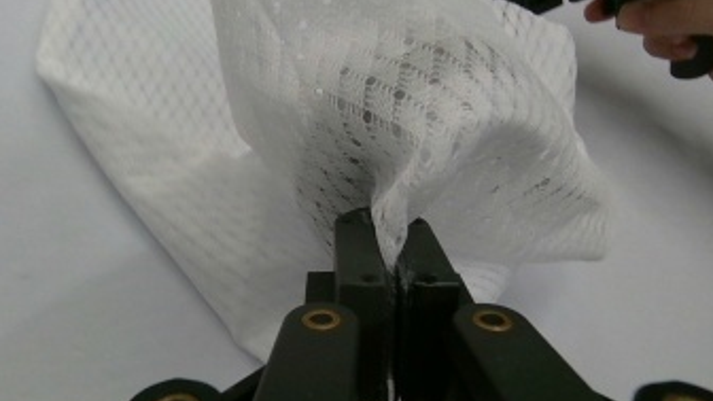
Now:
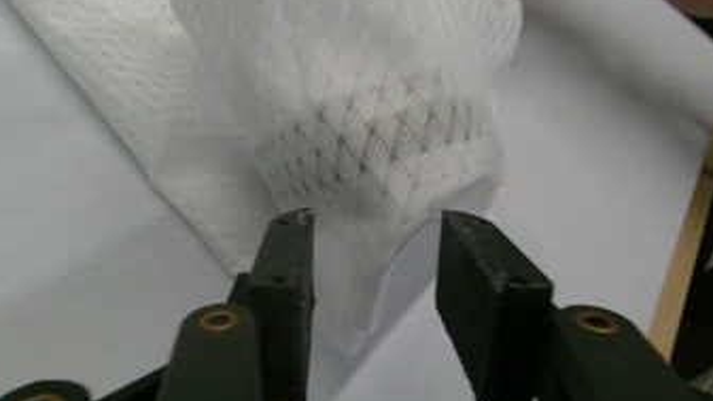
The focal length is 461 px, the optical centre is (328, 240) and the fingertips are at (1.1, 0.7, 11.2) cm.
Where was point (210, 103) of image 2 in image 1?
[283, 242]
